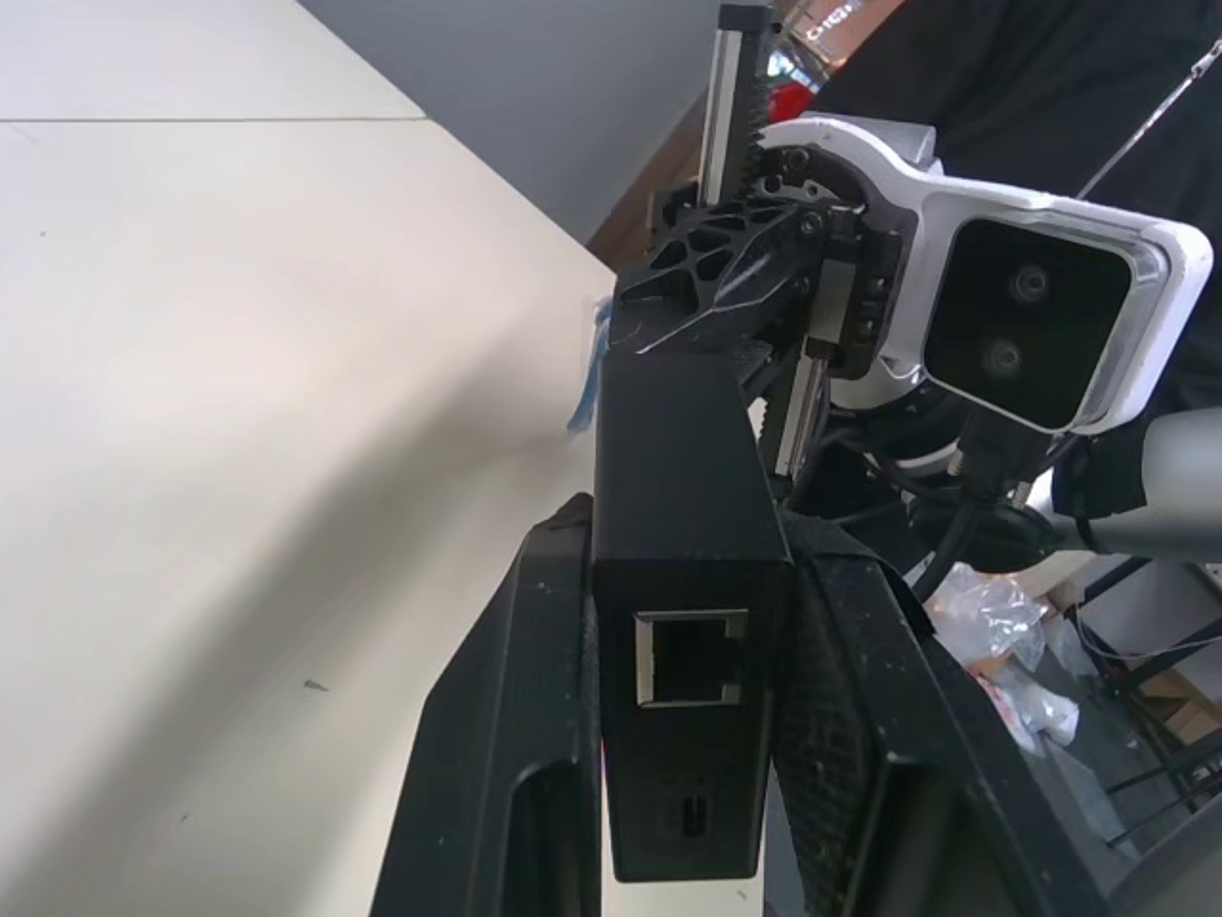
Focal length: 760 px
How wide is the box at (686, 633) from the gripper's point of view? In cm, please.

Roughly 1.8 cm.

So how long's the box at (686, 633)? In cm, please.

Roughly 6.7 cm.

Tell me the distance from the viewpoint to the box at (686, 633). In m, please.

Roughly 0.074 m.

